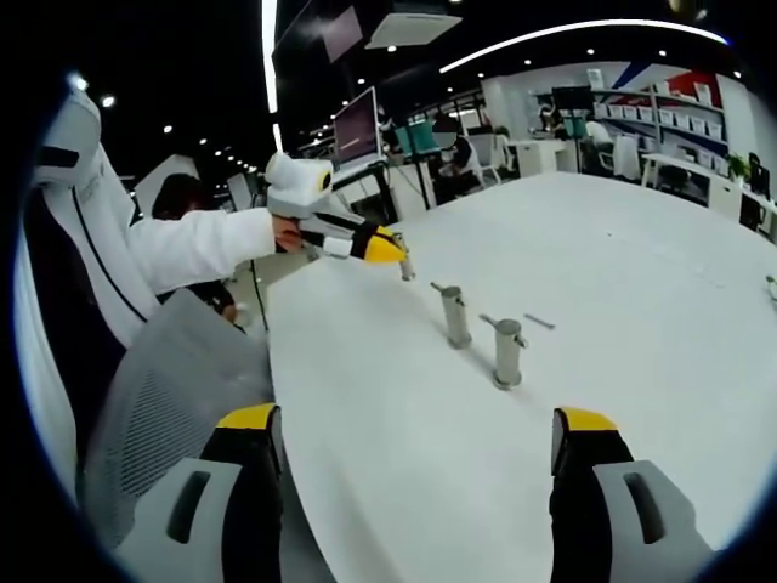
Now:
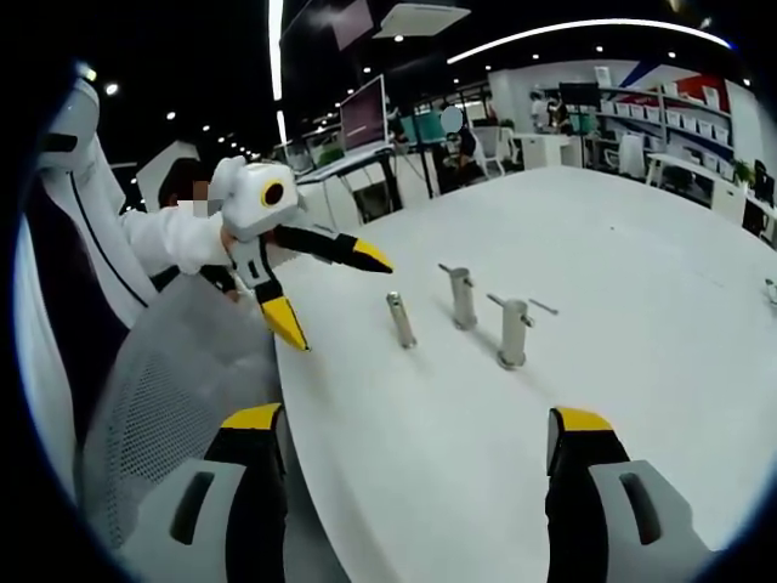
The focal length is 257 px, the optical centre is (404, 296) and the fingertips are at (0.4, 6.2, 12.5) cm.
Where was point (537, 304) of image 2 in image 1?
[533, 319]
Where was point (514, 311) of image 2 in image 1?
[507, 332]
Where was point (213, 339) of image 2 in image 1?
[209, 356]
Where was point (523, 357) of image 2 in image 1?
[519, 376]
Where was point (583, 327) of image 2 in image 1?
[580, 341]
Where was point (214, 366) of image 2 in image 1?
[211, 382]
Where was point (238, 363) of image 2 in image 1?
[235, 380]
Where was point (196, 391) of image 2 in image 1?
[194, 406]
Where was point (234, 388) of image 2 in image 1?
[232, 404]
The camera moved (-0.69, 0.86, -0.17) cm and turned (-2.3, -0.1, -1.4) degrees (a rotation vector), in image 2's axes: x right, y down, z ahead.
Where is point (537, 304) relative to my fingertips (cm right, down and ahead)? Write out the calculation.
Match in image 1: (533, 319)
Lens distortion: small
Without the rotation = (533, 319) rotated by (2.3, 0.1, 1.4) degrees = (533, 312)
Parallax in y = 312 - 304 = 8 px, too small to triangulate
Depth ≈ 26.3 cm
Right of the camera ≈ 15.0 cm
Down from the camera ≈ 0.8 cm
From the fingertips = (right, down, depth) - fingertips = (15.0, 0.8, 26.3) - (0.4, 6.2, 12.5) = (14.6, -5.4, 13.8) cm
Would closing now pinch that exact spot? no
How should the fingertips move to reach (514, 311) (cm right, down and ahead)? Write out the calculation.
Match in image 1: (507, 332)
Lens distortion: small
Without the rotation = (507, 332) rotated by (2.3, 0.1, 1.4) degrees = (506, 324)
Parallax in y = 324 - 311 = 13 px
Pixels from centre = 324 - 296 = 28 px
Depth = (focal length × move down - pixels from centre × move ahead) / parallax = (257 × 0.86 - 28 × (-0.17)) / 13 = (221.02 - (-4.76)) / 13 = 225.78 / 13 = 17.4 cm
Right of the camera ≈ 7.9 cm
Down from the camera ≈ 1.1 cm
From the fingertips = (right, down, depth) - fingertips = (7.9, 1.1, 17.4) - (0.4, 6.2, 12.5) = (7.5, -5.1, 4.9) cm
Would closing now pinch that exact spot? no
